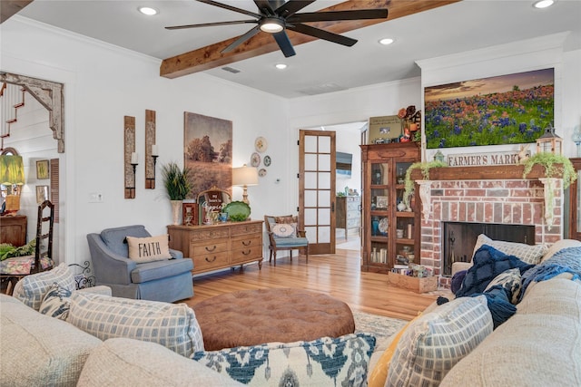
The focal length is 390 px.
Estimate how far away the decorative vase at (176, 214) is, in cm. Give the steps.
Endpoints: (176, 200), (176, 224)
Physical span ≈ 32.3 cm
Span in the image = 224 - 200 = 24 px
Depth = focal length · physical span / span in the image = 390 · 32.3 / 24 = 524.9 cm
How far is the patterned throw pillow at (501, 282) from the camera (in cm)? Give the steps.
Endpoints: (518, 268), (507, 300)
Physical span ≈ 16.6 cm
Span in the image = √((518 - 507)² + (300 - 268)²) = 34 px
Depth = focal length · physical span / span in the image = 390 · 16.6 / 34 = 190.4 cm
